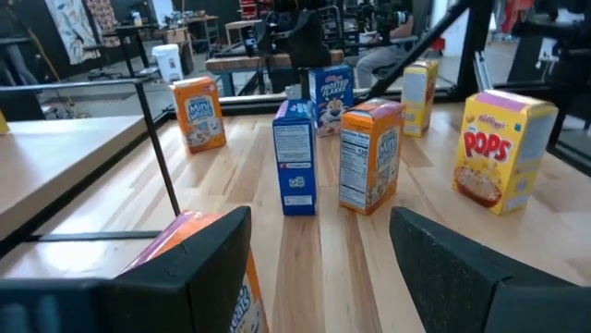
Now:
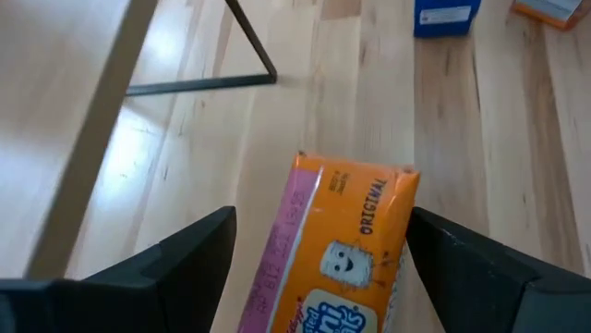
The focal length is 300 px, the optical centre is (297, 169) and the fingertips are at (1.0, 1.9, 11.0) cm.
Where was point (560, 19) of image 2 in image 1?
[361, 209]
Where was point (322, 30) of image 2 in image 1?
[226, 208]
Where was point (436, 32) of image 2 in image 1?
[296, 212]
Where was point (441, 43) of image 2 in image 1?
[300, 219]
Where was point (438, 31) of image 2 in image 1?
[297, 211]
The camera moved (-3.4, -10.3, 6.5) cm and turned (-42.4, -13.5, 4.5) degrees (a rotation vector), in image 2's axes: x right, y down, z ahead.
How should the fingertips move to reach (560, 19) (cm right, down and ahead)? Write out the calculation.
In image 1: (361, 209)
Lens distortion: small
Without the rotation = (361, 209) rotated by (42.4, 13.5, -4.5) degrees = (462, -61)
Parallax in x = 462 − 560 = -98 px
Pixels from centre = 462 − 297 = 165 px
Depth = (focal length × move right − pixels from centre × move ahead) / parallax = (300 × (-3.4) − 165 × 6.5) / (-98) = (-1020 − 1072.5) / (-98) = -2092.5 / (-98) = 21.4 cm
Right of the camera ≈ 19.0 cm
Down from the camera ≈ -10.8 cm
From the fingertips = (right, down, depth) − fingertips = (19.0, -10.8, 21.4) − (1.0, 1.9, 11.0) = (18.0, -12.7, 10.4) cm
Would closing now pinch that exact spot? no
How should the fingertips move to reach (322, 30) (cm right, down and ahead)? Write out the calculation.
In image 1: (226, 208)
Lens distortion: small
Without the rotation = (226, 208) rotated by (42.4, 13.5, -4.5) degrees = (288, -35)
Parallax in y = -35 − 30 = -65 px
Pixels from centre = -35 − 169 = -204 px
Depth = (focal length × move down − pixels from centre × move ahead) / parallax = (300 × (-10.3) − (-204) × 6.5) / (-65) = (-3090 − (-1326)) / (-65) = -1764 / (-65) = 27.1 cm
Right of the camera = (x − centre x) × depth / focal length = (322 − 297) × 27.1 / 300 = 2.3 cm
Down from the camera = (y − centre y) × depth / focal length = (30 − 169) × 27.1 / 300 = -12.6 cm
From the fingertips = (right, down, depth) − fingertips = (2.3, -12.6, 27.1) − (1.0, 1.9, 11.0) = (1.3, -14.5, 16.1) cm
Would closing now pinch that exact spot? no
